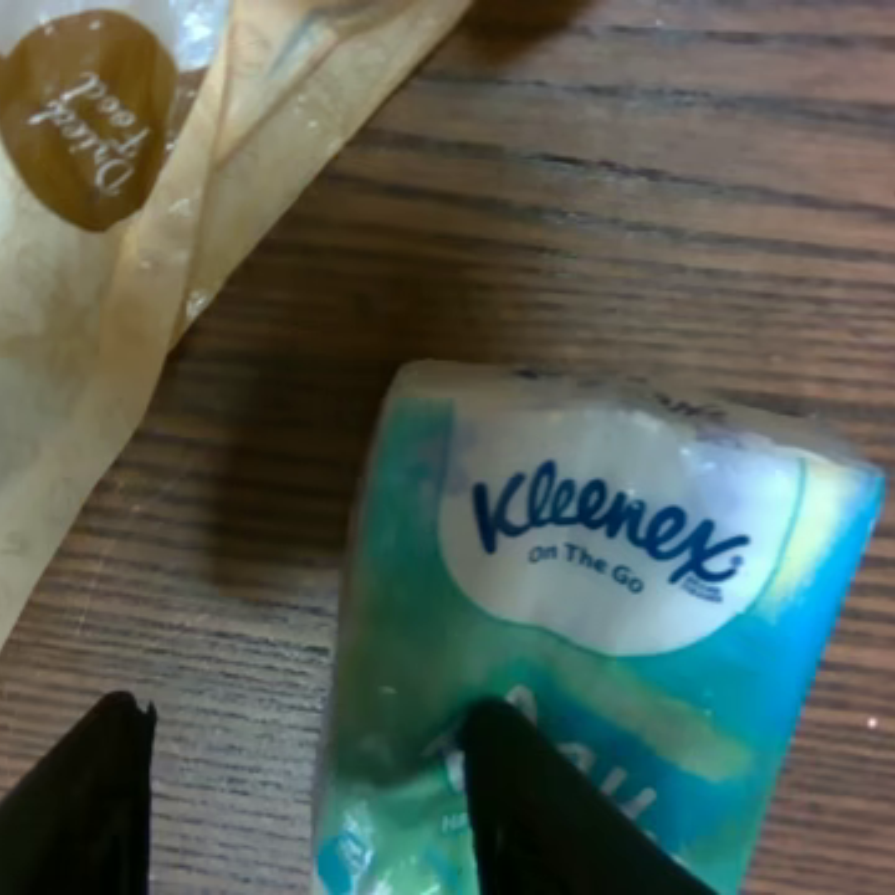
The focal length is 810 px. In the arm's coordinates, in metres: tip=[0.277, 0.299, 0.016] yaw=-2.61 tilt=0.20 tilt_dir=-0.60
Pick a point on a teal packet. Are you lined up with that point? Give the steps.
Teal packet: at (612, 533)
Where the gripper would land: (329, 739)
Gap right in the image ≈ 0.029 m
Gap up in the image ≈ 0.028 m
Image right, in the arm's axes = (cos(yaw), sin(yaw)) = (cos(-2.61), sin(-2.61)) = (-0.862, -0.507)
Image up, in the arm's axes = (-sin(yaw), cos(yaw)) = (0.507, -0.862)
Move = gap right × image right + gap up × image up = 0.029 × (-0.862, -0.507) + 0.028 × (0.507, -0.862) = (-0.011, -0.039) m
New position = tip + move = (0.277, 0.299) + (-0.011, -0.039) = (0.266, 0.260) m
Length of the move = √((-0.011)² + (-0.039)²) = 0.041 m
Lined up (within 0.02 m)? 0.041 ≥ 0.02, so no
